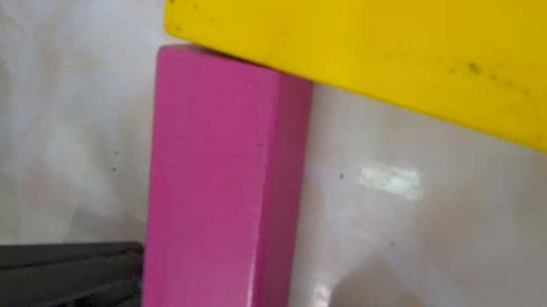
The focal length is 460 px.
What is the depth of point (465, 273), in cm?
8.7
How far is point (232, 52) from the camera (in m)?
0.084
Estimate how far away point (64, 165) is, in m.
0.129
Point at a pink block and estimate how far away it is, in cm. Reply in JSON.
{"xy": [231, 107], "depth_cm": 8.6}
